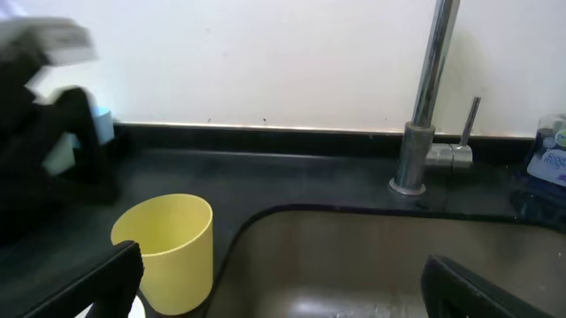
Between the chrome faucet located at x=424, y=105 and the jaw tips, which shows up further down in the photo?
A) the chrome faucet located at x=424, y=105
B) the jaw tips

B

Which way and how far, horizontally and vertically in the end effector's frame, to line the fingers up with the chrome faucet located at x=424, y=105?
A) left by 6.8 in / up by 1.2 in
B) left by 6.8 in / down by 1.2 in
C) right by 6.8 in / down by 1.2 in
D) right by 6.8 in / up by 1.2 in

C

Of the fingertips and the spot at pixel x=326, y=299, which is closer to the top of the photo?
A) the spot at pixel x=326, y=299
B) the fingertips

B

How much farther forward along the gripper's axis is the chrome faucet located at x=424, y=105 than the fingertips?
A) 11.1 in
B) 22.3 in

A

